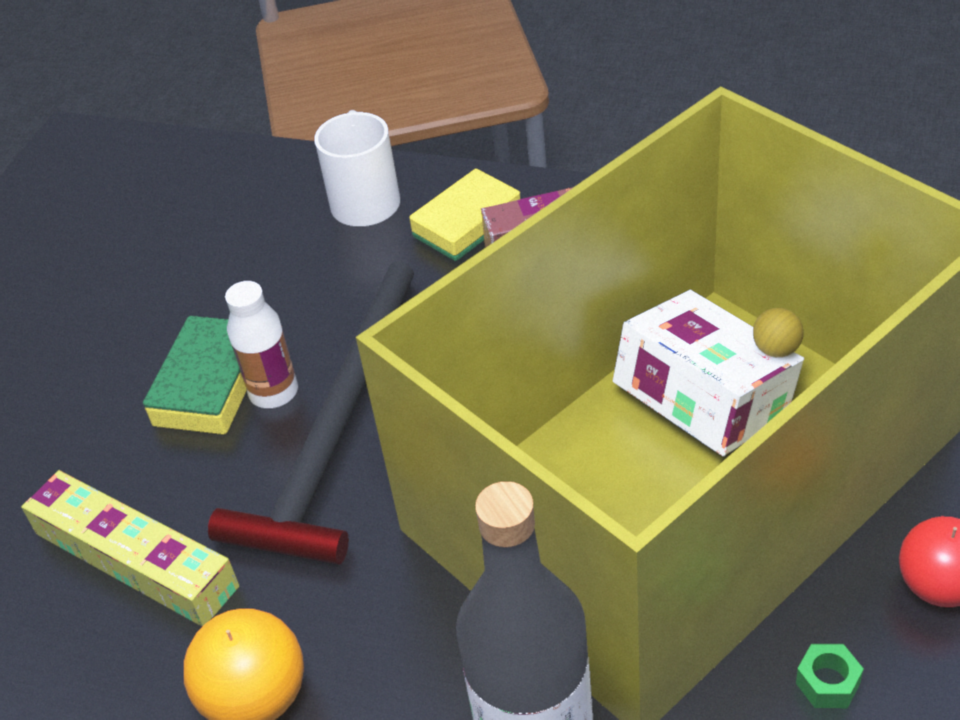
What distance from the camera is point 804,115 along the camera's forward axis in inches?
107.49

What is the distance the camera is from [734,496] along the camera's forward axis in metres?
0.823

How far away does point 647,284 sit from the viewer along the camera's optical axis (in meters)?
1.128

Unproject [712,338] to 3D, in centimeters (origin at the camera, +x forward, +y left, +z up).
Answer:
(108.1, -18.9, 1.7)

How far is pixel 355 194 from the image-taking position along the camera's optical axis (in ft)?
4.283

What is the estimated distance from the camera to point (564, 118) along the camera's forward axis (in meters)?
2.803

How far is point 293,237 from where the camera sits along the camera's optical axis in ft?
4.372

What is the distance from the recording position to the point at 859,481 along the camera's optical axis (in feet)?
3.189

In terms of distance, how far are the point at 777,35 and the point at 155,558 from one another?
2.291 metres

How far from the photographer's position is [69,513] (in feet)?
3.485

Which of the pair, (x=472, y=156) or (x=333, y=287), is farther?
(x=472, y=156)

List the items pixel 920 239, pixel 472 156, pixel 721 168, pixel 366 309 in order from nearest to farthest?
pixel 920 239 < pixel 721 168 < pixel 366 309 < pixel 472 156

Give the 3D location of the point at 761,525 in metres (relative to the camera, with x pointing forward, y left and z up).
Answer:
(0.880, -0.186, -0.110)

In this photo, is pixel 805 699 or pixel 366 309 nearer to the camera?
pixel 805 699

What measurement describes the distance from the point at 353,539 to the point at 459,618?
300 mm

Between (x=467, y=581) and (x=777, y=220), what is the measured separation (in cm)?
39.0

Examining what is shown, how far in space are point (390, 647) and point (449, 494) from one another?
138 mm

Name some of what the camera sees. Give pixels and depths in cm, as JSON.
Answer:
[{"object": "mug", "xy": [361, 175], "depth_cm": 129.0}, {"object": "bottle", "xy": [259, 347], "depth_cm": 112.0}]
